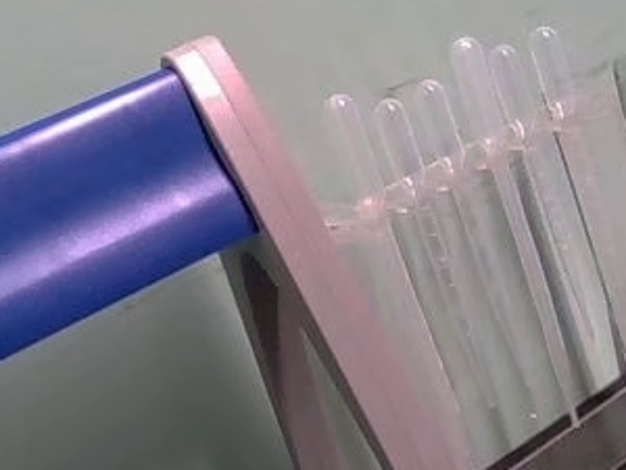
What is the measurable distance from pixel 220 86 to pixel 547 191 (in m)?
0.310

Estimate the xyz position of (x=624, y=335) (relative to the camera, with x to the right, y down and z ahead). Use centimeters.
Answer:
(21.1, 6.8, 56.5)

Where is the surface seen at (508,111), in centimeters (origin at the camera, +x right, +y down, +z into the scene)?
(12.6, -7.9, 54.3)

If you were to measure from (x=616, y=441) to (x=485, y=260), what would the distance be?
5.44 inches

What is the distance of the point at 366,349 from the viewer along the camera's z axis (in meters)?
0.320

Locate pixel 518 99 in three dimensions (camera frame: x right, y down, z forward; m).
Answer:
(0.134, -0.088, 0.550)

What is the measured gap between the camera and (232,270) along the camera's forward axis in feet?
1.305

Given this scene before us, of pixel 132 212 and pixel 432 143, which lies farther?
pixel 432 143

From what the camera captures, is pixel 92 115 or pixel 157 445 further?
pixel 157 445

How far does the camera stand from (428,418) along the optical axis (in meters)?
0.327

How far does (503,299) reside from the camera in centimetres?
53.9

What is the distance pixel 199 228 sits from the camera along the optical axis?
30.3 centimetres

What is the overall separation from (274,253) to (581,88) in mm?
349

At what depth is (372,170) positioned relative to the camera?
1.629 feet

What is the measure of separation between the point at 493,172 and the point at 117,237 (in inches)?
12.10

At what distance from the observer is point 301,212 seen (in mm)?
312

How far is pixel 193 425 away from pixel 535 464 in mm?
216

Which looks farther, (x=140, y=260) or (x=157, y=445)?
(x=157, y=445)

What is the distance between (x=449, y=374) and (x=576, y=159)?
0.551 ft

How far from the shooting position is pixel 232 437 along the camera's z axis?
1.588ft

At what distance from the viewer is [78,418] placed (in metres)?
0.443
